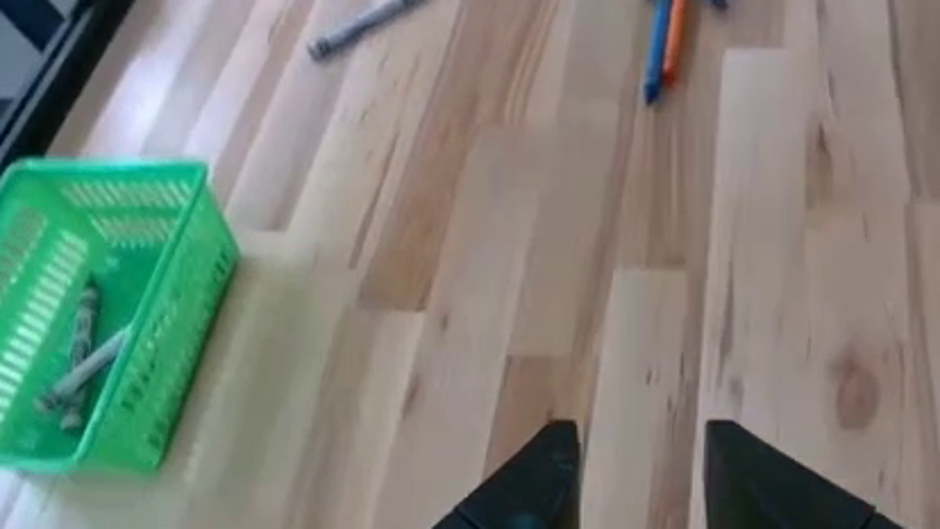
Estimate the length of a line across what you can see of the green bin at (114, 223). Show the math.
Actual size ≈ 15.2 cm
Edges: (0, 463), (113, 164)
Size in pixels = sqrt((113 - 0)^2 + (463 - 164)^2) = 320 px
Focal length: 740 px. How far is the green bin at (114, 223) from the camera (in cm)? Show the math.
Distance = focal length * actual size / size in pixels = 740 * 15.2 / 320 = 35.1 cm
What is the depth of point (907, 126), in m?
0.364
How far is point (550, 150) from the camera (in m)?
0.391
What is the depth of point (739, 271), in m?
0.340
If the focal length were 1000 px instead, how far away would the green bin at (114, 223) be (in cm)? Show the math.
Distance = focal length * actual size / size in pixels = 1000 * 15.2 / 320 = 47.5 cm
